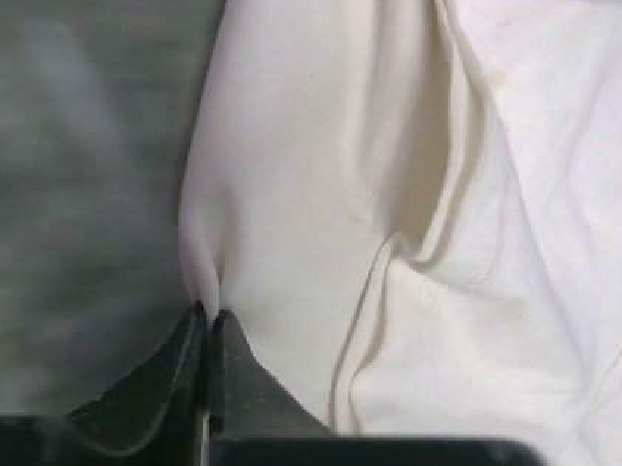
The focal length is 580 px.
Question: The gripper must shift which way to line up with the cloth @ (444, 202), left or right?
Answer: Right

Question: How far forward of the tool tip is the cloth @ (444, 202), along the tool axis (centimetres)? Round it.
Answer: 4cm

